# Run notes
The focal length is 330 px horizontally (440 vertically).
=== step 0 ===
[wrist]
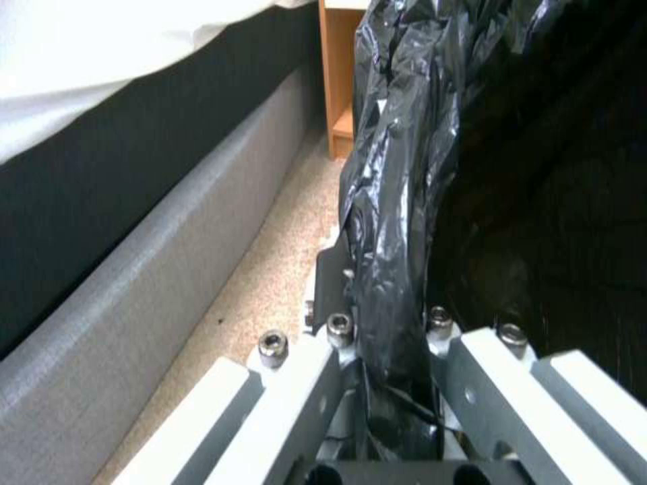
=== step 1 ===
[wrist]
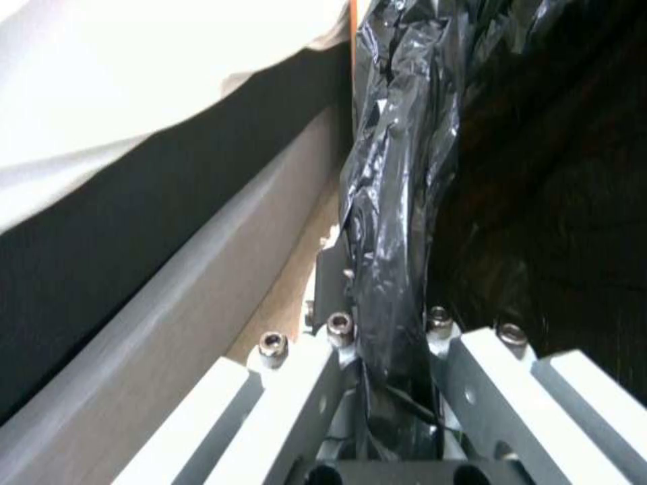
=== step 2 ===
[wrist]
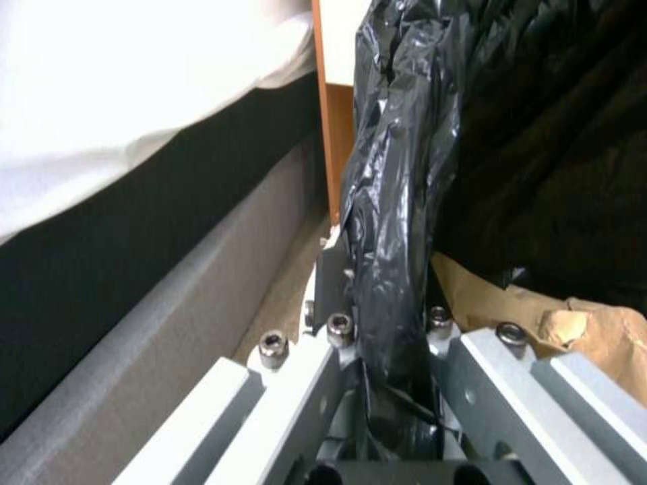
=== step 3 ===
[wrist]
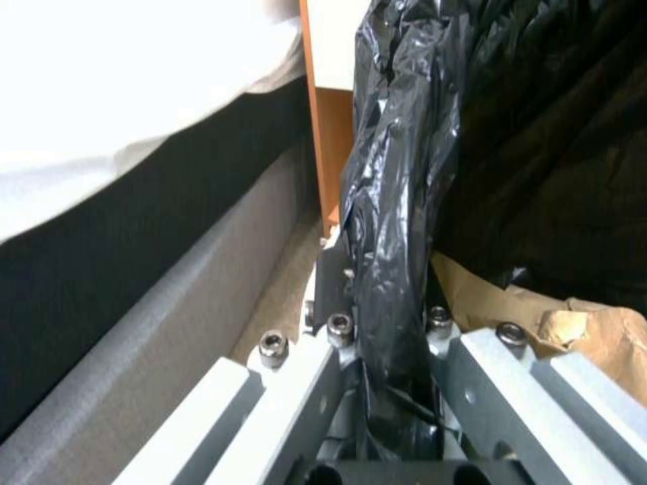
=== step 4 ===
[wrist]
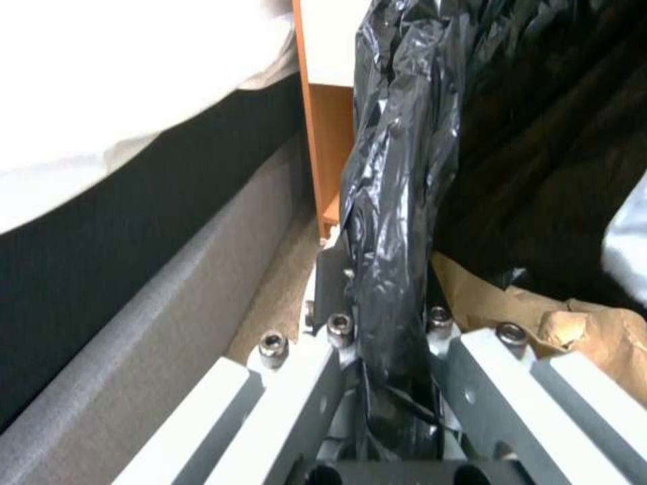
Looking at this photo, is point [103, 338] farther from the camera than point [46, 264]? Yep.
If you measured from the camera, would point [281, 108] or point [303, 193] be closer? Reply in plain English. Point [281, 108] is nearer.
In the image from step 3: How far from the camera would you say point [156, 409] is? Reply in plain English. I'd estimate 0.43 m.
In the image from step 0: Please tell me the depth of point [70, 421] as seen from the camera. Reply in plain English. Estimated at 0.38 m.
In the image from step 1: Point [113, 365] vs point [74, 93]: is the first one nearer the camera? Nope.
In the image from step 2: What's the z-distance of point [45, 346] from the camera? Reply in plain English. Roughly 0.31 m from the viewpoint.
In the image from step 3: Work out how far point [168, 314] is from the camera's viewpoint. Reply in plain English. Looks like 0.41 m.
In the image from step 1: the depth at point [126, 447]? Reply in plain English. That's 0.41 m.
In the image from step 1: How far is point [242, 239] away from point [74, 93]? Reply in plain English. Around 0.27 m.
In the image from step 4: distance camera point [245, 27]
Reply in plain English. It's about 0.45 m away.
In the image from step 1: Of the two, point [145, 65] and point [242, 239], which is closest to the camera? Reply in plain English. Looks like point [145, 65].
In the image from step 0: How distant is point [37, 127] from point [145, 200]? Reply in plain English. Close to 0.15 m.
